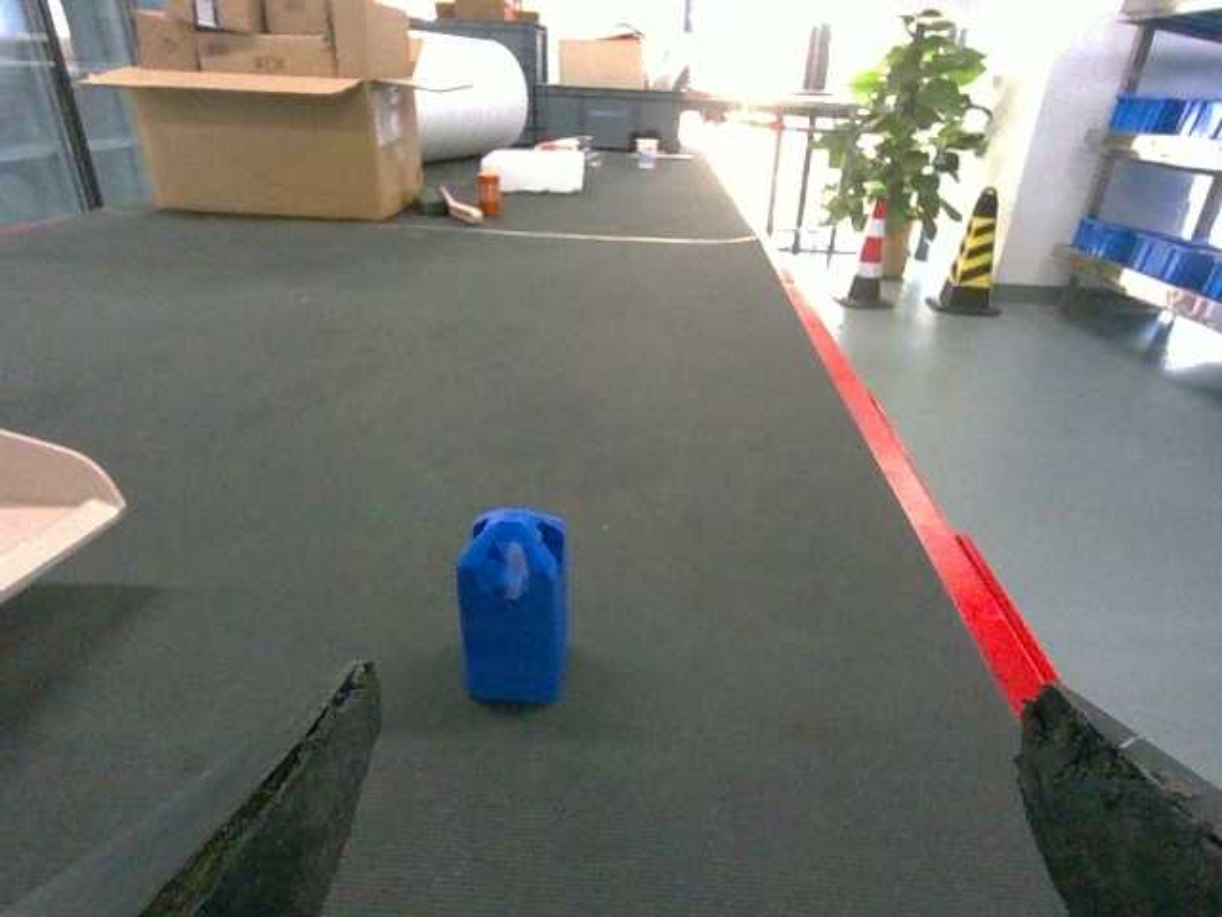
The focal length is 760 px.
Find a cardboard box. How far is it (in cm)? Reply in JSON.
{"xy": [163, 39], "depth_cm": 134.5}
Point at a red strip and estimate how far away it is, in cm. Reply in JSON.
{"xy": [1020, 667], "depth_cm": 42.0}
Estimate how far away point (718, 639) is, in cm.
42.6
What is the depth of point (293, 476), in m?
0.58
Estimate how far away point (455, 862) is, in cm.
29.8
